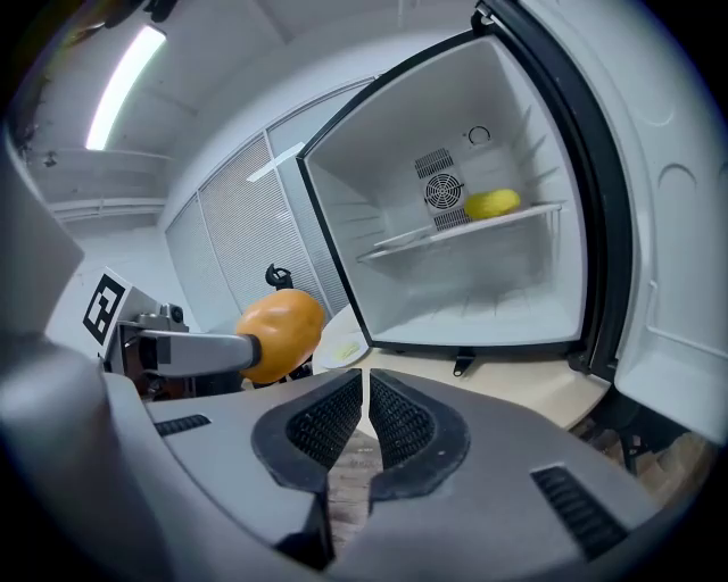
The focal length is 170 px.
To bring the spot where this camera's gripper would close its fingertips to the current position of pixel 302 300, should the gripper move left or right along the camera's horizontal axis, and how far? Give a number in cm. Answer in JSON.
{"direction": "left", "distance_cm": 5.1}

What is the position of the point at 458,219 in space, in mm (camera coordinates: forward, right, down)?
(350, 211, -154)

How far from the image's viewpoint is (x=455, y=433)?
4.6 cm

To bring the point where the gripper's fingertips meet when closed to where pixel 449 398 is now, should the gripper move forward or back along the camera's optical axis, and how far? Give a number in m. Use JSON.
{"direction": "back", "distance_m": 0.038}

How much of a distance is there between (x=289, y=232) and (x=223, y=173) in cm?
109.7

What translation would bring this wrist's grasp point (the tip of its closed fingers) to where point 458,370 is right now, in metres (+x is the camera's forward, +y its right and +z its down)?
(0.135, 0.156, 0.080)

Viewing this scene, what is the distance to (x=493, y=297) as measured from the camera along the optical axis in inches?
12.51

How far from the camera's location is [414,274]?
47.5cm

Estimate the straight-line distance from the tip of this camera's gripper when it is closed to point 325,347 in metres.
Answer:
0.43

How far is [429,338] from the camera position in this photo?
29.9 centimetres

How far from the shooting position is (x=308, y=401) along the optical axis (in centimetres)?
6.7

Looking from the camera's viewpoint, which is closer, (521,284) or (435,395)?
(435,395)

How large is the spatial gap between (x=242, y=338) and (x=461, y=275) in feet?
1.47

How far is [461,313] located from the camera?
0.32 metres

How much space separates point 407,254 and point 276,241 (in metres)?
1.31

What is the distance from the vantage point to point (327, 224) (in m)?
0.32

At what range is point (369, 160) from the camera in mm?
349

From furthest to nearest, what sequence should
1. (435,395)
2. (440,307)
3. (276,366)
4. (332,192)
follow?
(440,307)
(332,192)
(276,366)
(435,395)

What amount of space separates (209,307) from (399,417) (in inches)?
101.98

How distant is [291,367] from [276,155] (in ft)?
5.79

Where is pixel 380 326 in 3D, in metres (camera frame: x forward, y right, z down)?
(0.382, 0.032, 0.089)

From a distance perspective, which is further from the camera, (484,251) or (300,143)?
(300,143)

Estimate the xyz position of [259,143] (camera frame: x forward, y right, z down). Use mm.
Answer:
(1163, -986, -1335)

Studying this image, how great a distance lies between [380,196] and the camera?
432mm

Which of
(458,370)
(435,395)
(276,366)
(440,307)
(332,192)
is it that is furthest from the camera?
(440,307)

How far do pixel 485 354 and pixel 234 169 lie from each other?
7.230 feet
